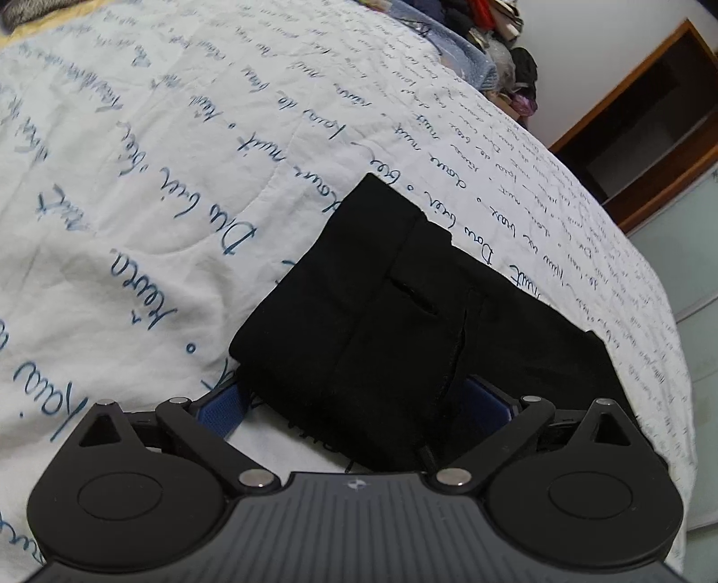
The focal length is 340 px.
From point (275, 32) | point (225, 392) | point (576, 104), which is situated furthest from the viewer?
point (576, 104)

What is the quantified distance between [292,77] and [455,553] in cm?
35.4

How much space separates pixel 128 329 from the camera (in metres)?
0.124

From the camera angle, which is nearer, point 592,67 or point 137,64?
point 137,64

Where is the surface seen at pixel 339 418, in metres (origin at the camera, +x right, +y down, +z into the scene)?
(-0.007, 0.053, 0.142)

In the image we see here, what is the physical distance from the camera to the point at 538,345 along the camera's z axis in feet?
0.767

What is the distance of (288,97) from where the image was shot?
252mm

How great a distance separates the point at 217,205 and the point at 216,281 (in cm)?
4.9

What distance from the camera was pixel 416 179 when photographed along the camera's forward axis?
0.900ft

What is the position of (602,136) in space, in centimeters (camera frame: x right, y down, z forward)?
(277.0, -182.9, 265.8)

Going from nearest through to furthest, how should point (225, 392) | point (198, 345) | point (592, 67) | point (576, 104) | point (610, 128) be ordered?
point (225, 392), point (198, 345), point (592, 67), point (576, 104), point (610, 128)

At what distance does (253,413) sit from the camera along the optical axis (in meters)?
0.138

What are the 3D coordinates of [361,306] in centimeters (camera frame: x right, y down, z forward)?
(0.3, 0.4, 17.3)

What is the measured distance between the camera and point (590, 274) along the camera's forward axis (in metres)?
0.397

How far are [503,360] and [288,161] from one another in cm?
19.9

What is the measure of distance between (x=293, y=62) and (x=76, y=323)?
1.078 feet

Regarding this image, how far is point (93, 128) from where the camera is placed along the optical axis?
14.9cm

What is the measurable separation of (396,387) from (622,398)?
0.317m

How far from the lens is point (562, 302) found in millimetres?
311

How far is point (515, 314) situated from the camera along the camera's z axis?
0.764ft

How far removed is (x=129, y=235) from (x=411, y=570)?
178mm

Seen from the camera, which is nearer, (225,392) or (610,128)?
(225,392)

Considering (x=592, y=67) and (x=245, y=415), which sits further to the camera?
(x=592, y=67)
